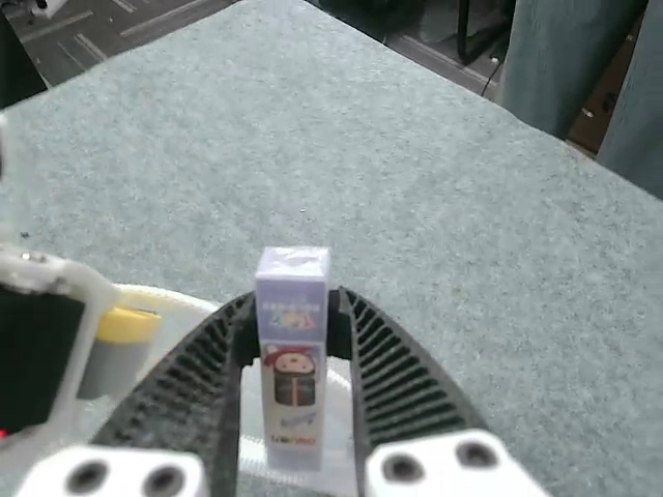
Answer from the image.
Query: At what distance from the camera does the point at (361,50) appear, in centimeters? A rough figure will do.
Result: 56 cm.
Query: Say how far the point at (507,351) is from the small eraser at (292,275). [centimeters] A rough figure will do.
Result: It comes to 27 cm.
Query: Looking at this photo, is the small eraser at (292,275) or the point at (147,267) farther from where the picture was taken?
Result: The point at (147,267) is deeper.
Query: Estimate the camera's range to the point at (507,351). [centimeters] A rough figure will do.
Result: I'd estimate 34 cm.
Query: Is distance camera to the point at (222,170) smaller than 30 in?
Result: Yep
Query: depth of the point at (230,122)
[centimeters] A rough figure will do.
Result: Estimated at 50 cm.
